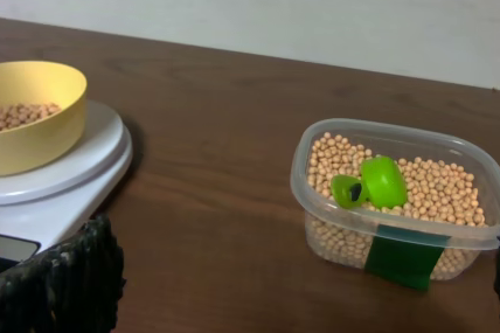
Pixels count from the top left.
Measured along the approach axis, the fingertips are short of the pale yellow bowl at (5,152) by 15.1 centimetres.
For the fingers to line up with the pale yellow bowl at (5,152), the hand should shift 20.4 centimetres left.
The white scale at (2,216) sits 26.7 centimetres from the camera.
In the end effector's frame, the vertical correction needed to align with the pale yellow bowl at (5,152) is 5.5 centimetres down.
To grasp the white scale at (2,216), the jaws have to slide left.
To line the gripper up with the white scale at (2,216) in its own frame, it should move 21.3 centimetres left and 10.2 centimetres down.
